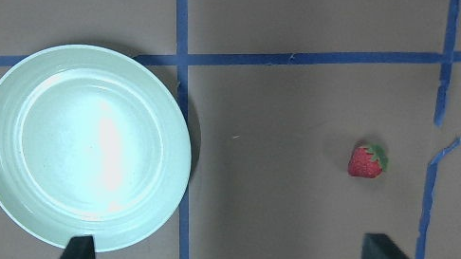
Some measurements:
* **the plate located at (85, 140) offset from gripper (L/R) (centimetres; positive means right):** -12
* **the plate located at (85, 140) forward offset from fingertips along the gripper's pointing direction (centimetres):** 26
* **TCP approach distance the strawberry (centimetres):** 24
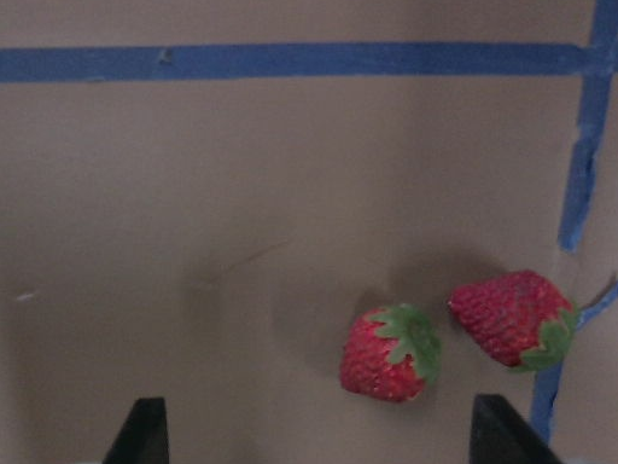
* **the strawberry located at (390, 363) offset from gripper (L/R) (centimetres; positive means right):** 2
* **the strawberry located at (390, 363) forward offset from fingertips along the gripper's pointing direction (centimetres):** 2
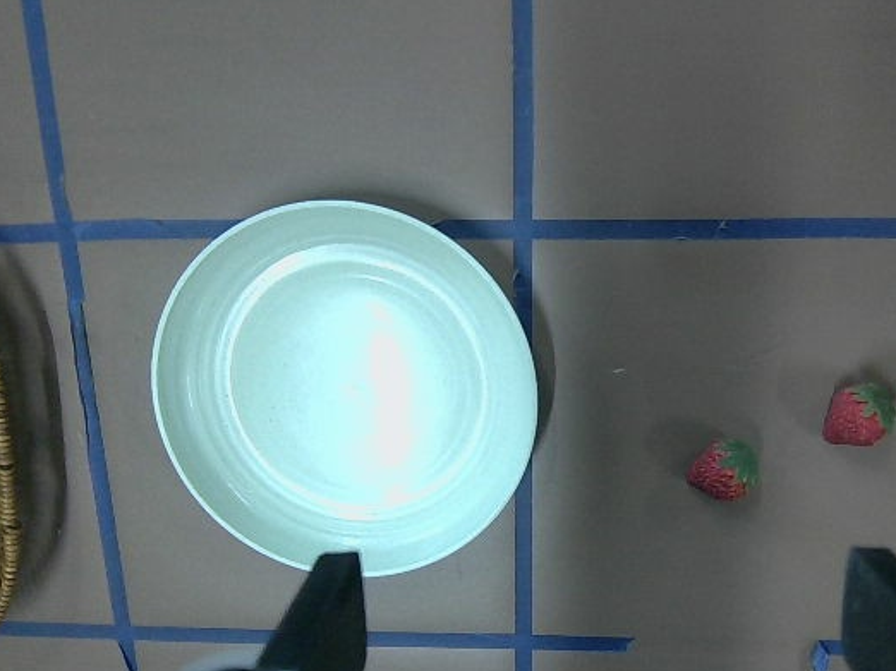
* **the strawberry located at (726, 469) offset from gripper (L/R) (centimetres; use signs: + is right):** 8
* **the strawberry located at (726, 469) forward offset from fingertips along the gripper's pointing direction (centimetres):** 24
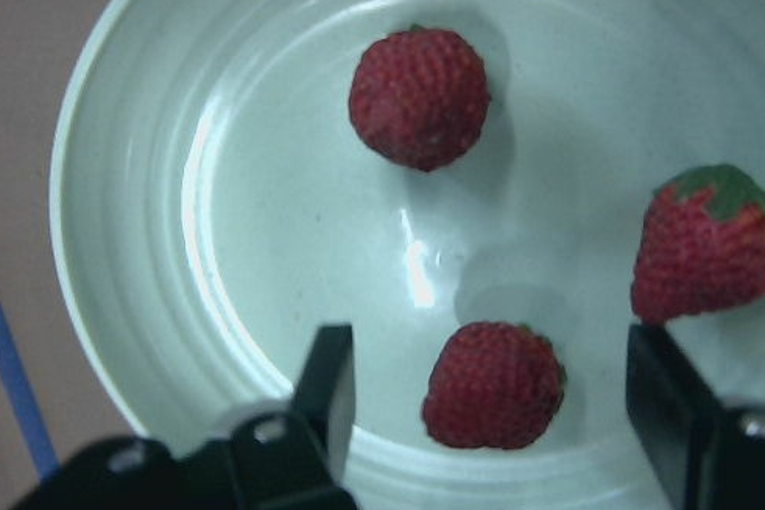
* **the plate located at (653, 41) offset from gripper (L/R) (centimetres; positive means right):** 3
